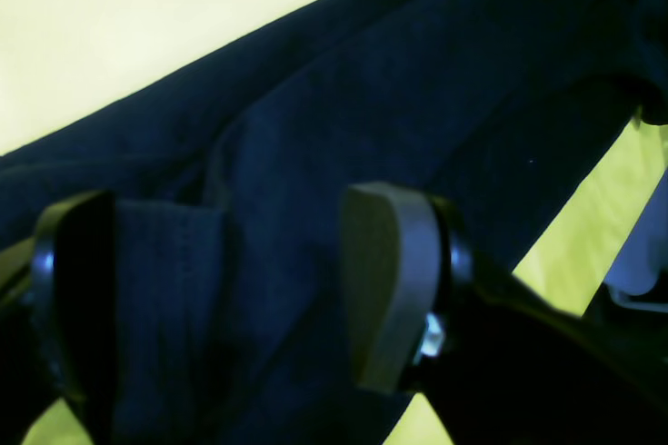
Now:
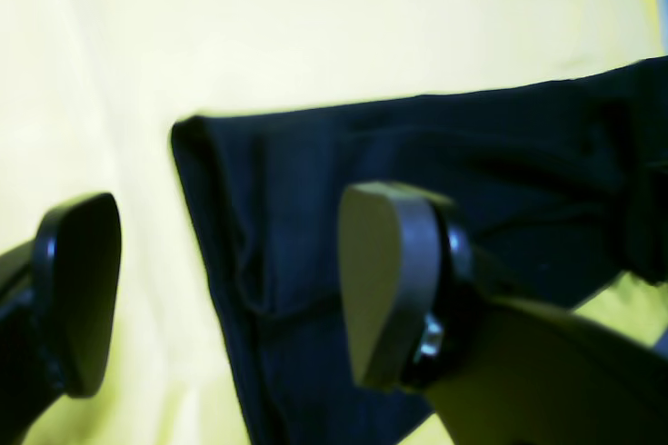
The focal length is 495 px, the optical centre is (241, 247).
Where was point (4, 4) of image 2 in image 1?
out of view
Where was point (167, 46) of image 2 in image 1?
out of view
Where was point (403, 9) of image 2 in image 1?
out of view
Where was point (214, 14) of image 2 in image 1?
out of view
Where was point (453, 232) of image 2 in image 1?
on the gripper
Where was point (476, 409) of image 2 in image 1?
on the gripper
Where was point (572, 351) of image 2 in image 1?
on the gripper
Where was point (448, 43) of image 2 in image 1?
out of view
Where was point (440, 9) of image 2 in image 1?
out of view
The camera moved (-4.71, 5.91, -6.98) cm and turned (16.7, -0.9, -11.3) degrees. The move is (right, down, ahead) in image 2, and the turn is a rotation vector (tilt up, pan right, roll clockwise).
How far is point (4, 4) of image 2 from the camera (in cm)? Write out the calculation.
In image 1: out of view, so can't triangulate
Depth ≈ 17.4 cm
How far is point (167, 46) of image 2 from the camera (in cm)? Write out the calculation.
In image 1: out of view, so can't triangulate
Depth ≈ 20.9 cm
